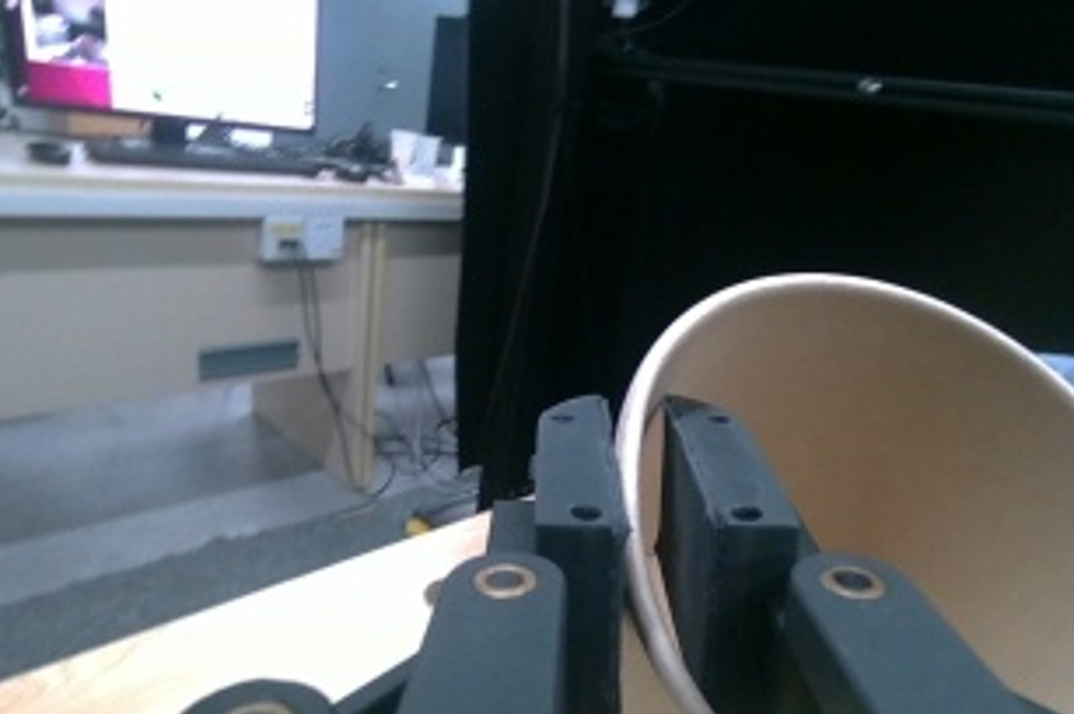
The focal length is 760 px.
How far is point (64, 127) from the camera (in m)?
1.553
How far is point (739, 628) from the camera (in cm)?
8.0
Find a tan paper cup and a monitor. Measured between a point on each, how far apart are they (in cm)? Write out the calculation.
Tan paper cup: pixel (1044, 498), depth ≈ 14.6 cm
Monitor: pixel (173, 61), depth ≈ 158.8 cm
Difference in the image plane ≈ 118.9 cm
Depth difference = 158.8 − 14.6 = 144.2 cm
Total distance = √(difference in the image plane² + depth difference²) = √(118.9² + 144.2²) = 186.9 cm
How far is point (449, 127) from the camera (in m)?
2.275
